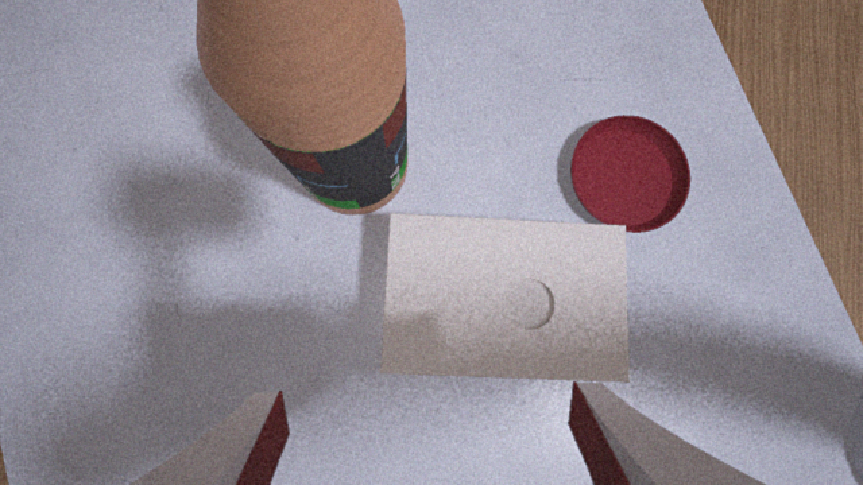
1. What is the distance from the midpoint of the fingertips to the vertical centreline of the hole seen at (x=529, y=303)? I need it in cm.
5.5 cm
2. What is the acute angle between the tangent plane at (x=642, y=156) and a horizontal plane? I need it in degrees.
0 degrees
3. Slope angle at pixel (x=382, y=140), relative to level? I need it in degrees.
90 degrees
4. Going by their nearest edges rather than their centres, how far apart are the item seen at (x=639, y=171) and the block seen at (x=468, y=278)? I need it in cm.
0.7 cm
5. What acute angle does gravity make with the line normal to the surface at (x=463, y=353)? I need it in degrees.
0 degrees
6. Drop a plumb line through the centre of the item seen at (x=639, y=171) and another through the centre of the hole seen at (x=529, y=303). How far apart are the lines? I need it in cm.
9.8 cm
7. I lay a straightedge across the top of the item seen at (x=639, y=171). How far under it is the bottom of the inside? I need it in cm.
0.8 cm
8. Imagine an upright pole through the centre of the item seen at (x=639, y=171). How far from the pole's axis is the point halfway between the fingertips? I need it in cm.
15.1 cm
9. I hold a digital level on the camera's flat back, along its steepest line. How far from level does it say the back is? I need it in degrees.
9 degrees
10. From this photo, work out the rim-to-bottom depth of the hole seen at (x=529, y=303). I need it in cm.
0.4 cm
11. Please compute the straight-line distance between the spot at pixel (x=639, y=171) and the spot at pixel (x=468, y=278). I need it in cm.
12.8 cm
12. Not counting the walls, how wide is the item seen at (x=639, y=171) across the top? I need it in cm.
6.4 cm
